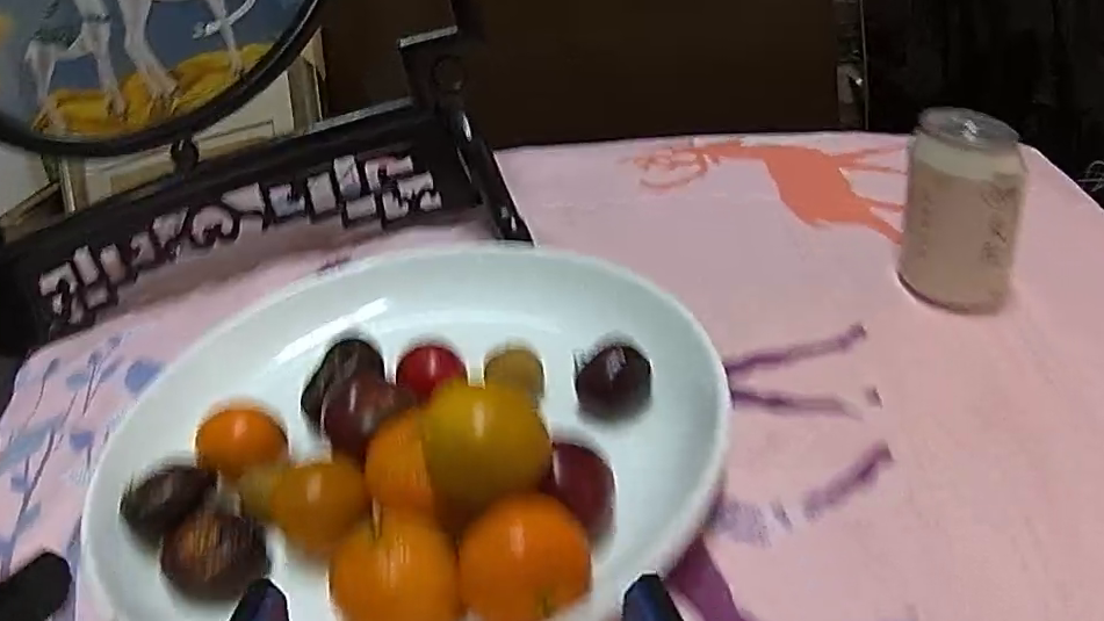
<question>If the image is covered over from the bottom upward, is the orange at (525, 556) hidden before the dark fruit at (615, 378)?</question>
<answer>Yes.</answer>
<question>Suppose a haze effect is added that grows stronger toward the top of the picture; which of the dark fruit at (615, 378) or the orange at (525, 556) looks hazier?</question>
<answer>The dark fruit.</answer>
